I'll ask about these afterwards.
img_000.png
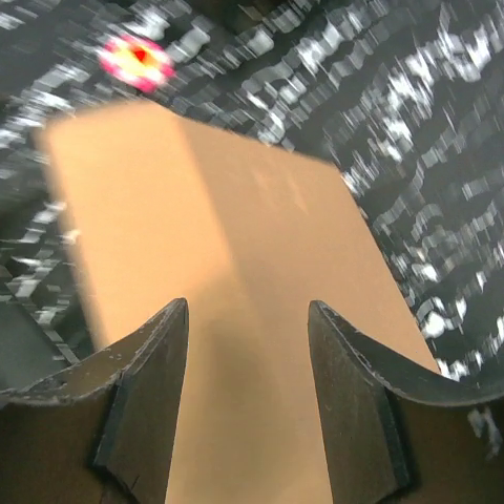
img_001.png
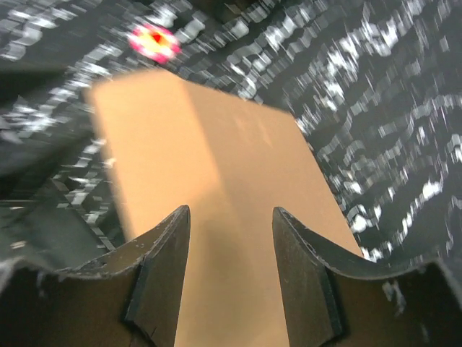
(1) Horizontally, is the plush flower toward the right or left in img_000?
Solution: left
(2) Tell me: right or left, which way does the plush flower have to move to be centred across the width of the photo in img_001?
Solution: right
